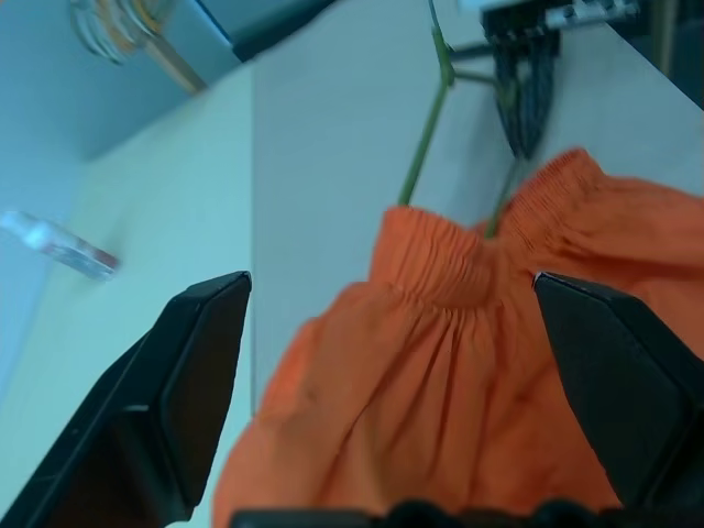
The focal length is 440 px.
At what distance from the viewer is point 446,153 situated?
1.194 ft

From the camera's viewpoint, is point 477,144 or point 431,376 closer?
point 431,376

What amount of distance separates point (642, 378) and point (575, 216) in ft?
0.69

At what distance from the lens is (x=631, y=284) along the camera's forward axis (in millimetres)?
233

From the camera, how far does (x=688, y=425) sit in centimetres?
6.1

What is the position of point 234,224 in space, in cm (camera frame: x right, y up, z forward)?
(-12.5, 4.3, 46.6)

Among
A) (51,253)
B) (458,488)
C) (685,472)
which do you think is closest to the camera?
(685,472)

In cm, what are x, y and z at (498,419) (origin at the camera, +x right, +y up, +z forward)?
(7.7, -8.1, 22.5)

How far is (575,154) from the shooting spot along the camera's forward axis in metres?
0.27

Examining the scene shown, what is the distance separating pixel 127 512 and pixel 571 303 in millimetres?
87

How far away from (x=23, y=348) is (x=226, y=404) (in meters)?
0.62

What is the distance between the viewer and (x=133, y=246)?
0.55 m

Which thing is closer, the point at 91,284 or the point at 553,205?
the point at 553,205

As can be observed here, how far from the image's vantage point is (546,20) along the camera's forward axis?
0.27 meters

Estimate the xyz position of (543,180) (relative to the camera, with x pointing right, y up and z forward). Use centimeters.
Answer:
(12.2, 5.3, 27.5)

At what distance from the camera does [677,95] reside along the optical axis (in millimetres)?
291

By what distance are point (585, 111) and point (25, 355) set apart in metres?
0.67

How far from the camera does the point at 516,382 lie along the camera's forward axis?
0.23 m

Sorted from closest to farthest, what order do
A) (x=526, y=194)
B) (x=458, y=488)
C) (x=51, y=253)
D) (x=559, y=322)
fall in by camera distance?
(x=559, y=322) < (x=458, y=488) < (x=526, y=194) < (x=51, y=253)

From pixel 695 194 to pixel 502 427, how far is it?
0.591ft

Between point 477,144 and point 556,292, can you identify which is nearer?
point 556,292

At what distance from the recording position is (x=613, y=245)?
0.23 metres

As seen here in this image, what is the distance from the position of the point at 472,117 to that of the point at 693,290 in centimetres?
21.8
